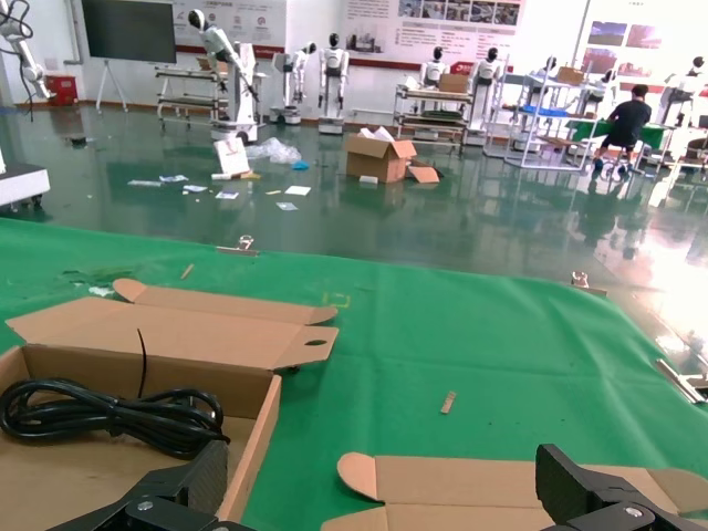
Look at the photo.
Question: Measure how far the spot at (39, 151) and the spot at (597, 263) are from each other.
A: 495.6 cm
B: 317.9 cm
Answer: A

Question: Is the gap between the camera and the spot at (505, 299) smaller than 100 cm?
A: Yes
B: No
Answer: A

Question: How far does the camera sit from the spot at (687, 443)?
A: 83.7 cm
B: 345.1 cm
C: 169.9 cm
D: 41.2 cm
Answer: D

